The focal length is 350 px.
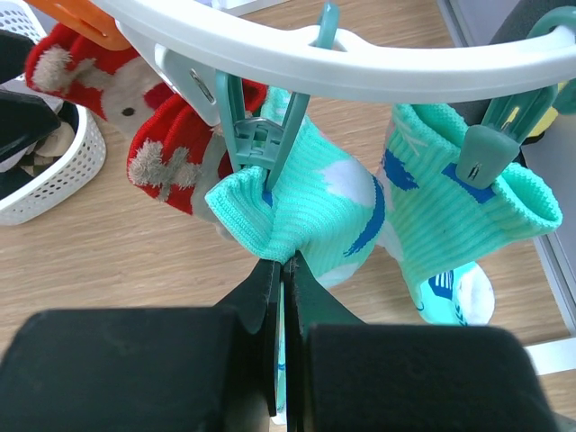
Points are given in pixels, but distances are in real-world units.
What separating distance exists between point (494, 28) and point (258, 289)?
1.814ft

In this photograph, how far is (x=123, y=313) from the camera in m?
0.03

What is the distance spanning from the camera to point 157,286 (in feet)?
1.51

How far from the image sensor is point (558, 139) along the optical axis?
41.2cm

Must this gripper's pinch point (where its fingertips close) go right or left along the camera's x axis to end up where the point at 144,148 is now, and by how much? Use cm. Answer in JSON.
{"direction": "left", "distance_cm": 5.4}

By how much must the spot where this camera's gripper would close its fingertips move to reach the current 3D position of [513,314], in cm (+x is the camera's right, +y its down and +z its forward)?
(26.0, 9.6, 25.1)

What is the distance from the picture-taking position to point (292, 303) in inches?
3.50

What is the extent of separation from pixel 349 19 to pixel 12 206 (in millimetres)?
546

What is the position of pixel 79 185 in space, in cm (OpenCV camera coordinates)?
(-30.2, -4.3, 50.3)

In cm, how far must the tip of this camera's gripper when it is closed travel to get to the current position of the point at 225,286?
32.0

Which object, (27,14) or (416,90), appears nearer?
(416,90)

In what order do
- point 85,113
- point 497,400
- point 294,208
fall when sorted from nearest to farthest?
point 497,400
point 294,208
point 85,113

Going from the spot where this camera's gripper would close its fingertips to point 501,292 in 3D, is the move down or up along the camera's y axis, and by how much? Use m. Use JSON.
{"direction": "down", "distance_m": 0.072}

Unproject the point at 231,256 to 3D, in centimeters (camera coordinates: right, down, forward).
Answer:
(-7.5, 5.3, 46.1)

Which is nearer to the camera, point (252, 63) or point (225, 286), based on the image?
point (252, 63)

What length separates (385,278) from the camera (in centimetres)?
43.0

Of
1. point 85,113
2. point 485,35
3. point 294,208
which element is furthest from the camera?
point 485,35

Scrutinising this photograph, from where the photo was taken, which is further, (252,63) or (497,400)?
(252,63)

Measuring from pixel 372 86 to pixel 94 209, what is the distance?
52.4 centimetres

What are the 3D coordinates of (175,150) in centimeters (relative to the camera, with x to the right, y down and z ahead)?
(-4.7, -2.7, 14.4)

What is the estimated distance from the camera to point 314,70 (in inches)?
3.00

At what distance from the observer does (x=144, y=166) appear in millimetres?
138

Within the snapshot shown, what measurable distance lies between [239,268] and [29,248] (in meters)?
0.31

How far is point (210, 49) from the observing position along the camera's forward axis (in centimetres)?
7.9

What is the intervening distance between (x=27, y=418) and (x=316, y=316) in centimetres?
5.8

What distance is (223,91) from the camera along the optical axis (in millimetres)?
98

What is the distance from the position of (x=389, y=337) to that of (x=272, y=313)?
0.05 metres
